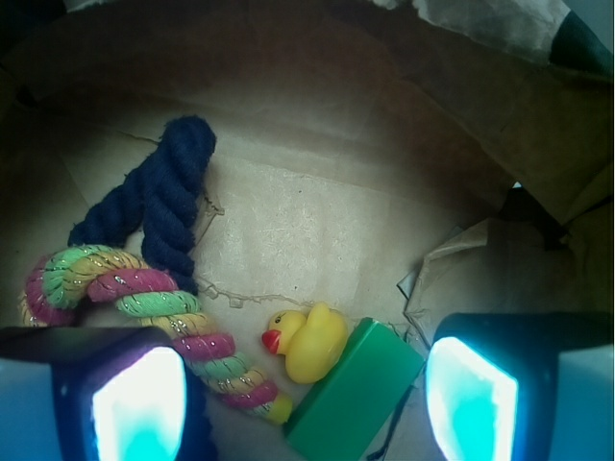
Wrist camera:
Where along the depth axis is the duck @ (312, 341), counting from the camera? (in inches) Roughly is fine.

5

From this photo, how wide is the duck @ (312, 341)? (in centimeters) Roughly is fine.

3

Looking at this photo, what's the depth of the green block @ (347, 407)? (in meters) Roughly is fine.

0.12

